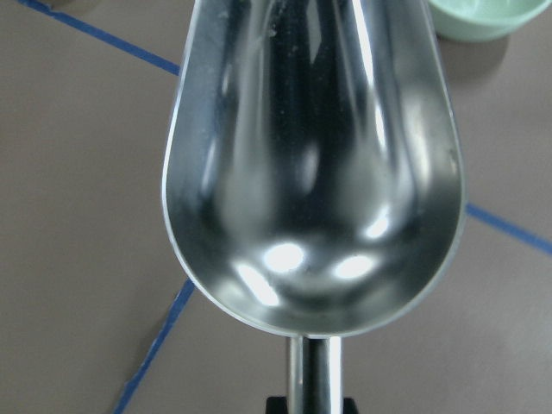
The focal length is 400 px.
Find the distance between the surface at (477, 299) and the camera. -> ~32.8 centimetres
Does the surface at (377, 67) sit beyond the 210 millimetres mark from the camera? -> nope
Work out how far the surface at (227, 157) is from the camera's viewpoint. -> ~14.6 centimetres
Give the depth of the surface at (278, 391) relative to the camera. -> ~31.5 centimetres
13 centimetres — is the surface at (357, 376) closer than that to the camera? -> nope
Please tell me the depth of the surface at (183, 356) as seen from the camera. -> ~32.2 centimetres
